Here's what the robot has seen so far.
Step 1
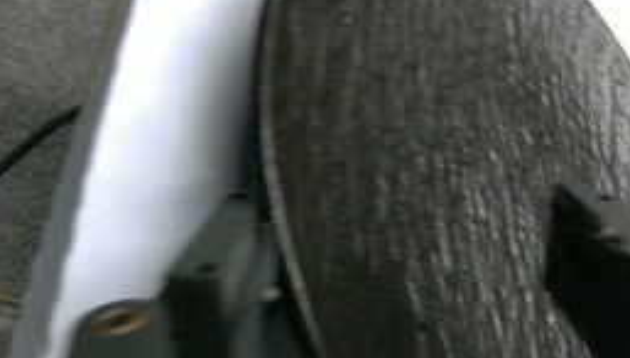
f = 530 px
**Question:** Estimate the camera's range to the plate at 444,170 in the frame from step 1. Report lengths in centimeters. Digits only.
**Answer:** 12.5

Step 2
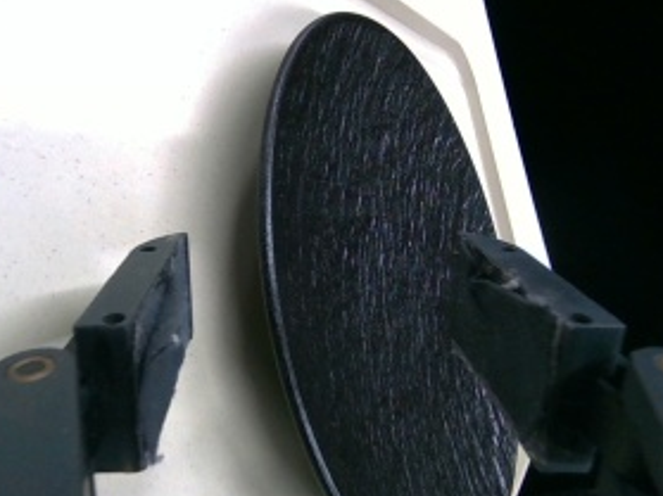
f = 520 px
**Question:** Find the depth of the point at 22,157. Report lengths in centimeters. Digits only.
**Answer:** 9.6

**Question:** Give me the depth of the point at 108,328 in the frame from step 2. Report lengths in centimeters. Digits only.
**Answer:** 6.1

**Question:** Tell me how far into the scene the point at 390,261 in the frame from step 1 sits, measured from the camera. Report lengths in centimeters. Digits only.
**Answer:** 9.6

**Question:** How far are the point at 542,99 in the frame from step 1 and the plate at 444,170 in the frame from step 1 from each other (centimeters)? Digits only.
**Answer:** 7.5

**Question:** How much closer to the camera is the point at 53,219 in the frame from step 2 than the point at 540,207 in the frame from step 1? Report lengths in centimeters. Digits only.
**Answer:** 5.8

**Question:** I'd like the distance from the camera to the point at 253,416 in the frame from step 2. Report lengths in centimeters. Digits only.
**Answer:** 14.1

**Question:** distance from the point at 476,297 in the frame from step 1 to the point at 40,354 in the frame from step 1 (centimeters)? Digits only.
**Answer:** 8.3

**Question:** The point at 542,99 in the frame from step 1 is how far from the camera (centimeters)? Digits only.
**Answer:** 17.8

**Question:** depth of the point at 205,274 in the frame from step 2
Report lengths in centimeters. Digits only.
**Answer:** 12.4

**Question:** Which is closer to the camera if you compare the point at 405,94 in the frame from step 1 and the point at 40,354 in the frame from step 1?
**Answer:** point at 40,354 in the frame from step 1

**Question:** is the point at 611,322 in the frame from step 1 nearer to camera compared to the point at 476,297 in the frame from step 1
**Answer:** Yes

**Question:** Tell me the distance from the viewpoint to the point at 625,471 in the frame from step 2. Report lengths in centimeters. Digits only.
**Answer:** 6.9

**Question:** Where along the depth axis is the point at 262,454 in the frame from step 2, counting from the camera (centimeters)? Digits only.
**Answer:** 14.1

